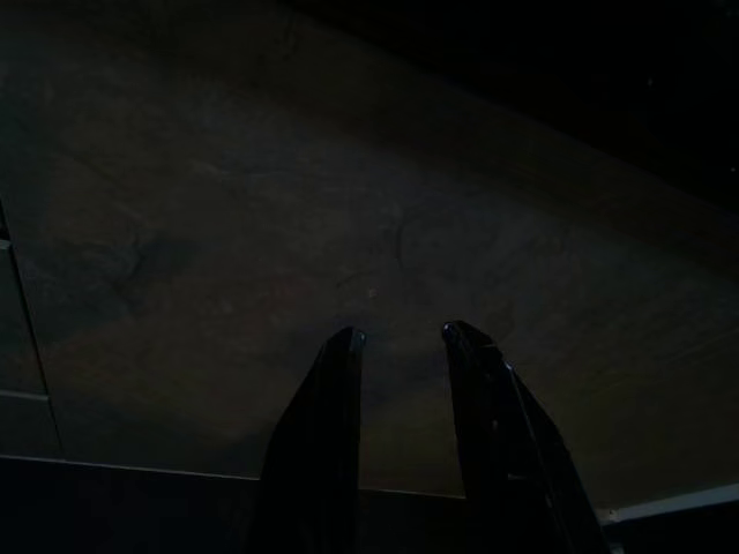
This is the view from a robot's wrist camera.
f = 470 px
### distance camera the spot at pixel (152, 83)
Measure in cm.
It's roughly 19.7 centimetres from the lens.

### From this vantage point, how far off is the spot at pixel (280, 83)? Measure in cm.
Approximately 19.9 centimetres.

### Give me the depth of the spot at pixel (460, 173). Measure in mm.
The camera is 237 millimetres from the spot at pixel (460, 173).

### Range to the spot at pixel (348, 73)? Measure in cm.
The depth is 19.5 centimetres.

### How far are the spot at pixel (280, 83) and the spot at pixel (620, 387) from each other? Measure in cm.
Approximately 42.0 centimetres.

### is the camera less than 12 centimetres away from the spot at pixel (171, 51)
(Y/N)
N.

